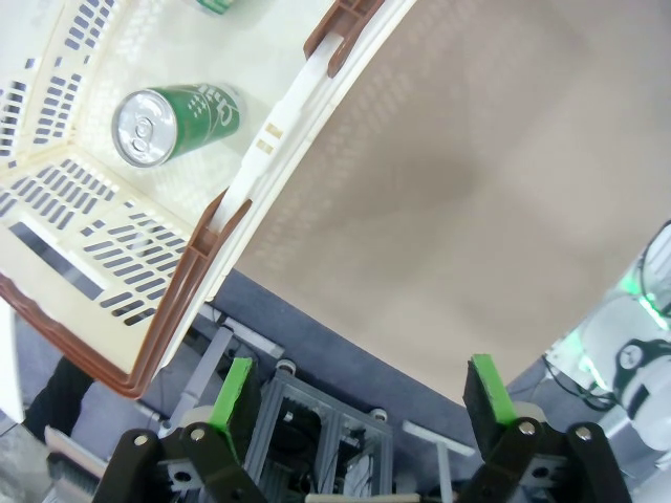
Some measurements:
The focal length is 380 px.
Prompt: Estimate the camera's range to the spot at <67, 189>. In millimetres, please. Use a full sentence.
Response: The camera sees the spot at <67, 189> at a depth of 303 millimetres.

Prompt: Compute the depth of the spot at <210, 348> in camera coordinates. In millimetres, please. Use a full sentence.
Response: The spot at <210, 348> appears at a camera distance of 1396 millimetres.

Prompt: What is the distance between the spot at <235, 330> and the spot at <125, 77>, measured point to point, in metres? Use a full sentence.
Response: The distance from the spot at <235, 330> to the spot at <125, 77> is 1.36 metres.

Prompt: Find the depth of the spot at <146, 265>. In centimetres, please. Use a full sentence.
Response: From the viewpoint of this photo, the spot at <146, 265> is 30 centimetres away.

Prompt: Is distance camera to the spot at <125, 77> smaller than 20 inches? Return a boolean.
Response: True

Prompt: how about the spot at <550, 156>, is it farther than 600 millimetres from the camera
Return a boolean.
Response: False

